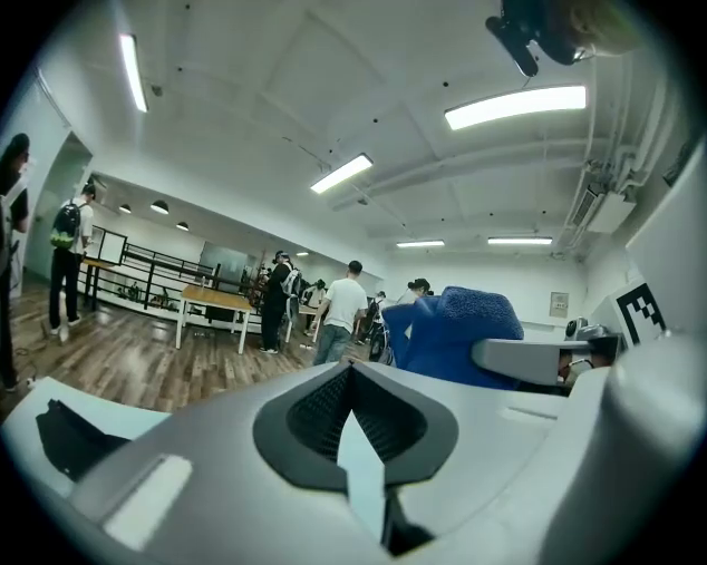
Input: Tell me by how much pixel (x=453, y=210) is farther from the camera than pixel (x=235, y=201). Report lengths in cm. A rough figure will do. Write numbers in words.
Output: forty-four centimetres
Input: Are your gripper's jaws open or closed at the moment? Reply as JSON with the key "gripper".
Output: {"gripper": "closed"}
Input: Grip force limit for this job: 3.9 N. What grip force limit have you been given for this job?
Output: The grip force limit for this job is 3.9 N.
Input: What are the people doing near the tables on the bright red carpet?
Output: The floor is not red carpet but brown wood-look planks, and people are standing around on it near the tables.
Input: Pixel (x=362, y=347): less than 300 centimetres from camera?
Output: no
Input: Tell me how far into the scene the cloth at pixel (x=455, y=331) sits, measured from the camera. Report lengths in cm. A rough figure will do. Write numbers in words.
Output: thirteen centimetres
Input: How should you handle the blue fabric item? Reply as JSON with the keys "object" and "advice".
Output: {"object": "blue fabric item", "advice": "Pinch a fold of the fabric gently and lift slowly so it does not snag or slip."}
